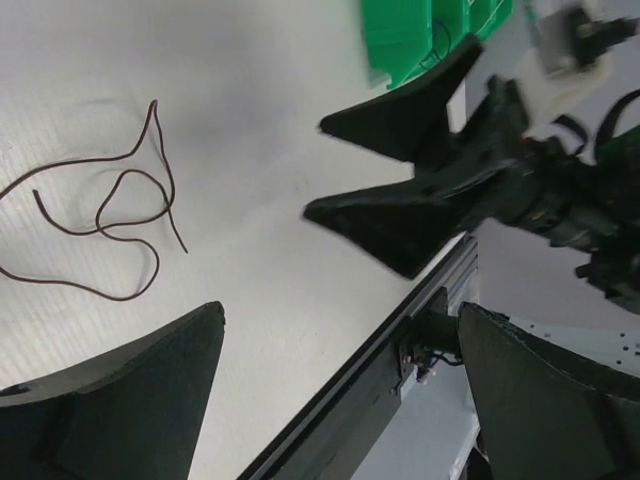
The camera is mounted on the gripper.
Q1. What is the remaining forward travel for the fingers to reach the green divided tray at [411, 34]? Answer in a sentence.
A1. Moving straight along its axis, the tool tip reaches the level of the green divided tray at [411, 34] after 38.3 centimetres.

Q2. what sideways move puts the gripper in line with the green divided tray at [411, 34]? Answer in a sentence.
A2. The arm's lateral step to align the jaws with the green divided tray at [411, 34] is 7.2 centimetres right.

